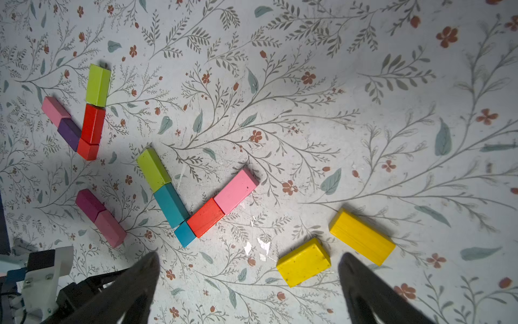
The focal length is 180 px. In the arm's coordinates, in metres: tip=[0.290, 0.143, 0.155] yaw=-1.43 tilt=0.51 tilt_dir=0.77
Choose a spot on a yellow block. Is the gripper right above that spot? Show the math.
Yellow block: pixel (304, 262)
Spot straight below the gripper: (287, 194)
Offset right in the picture ≈ 0.023 m
Offset up in the picture ≈ -0.074 m
Picture right, in the arm's axes = (cos(yaw), sin(yaw)) = (cos(-1.43), sin(-1.43)) = (0.140, -0.990)
Picture up, in the arm's axes = (-sin(yaw), cos(yaw)) = (0.990, 0.140)
Move = offset right × picture right + offset up × picture up = 0.023 × (0.140, -0.990) + (-0.074) × (0.990, 0.140) = (-0.070, -0.033) m
Goal = tip + move = (0.290, 0.143) + (-0.070, -0.033) = (0.220, 0.110) m
Length of the move = √((-0.070)² + (-0.033)²) = 0.077 m
Lined up (within 0.02 m)? 0.077 ≥ 0.02, so no
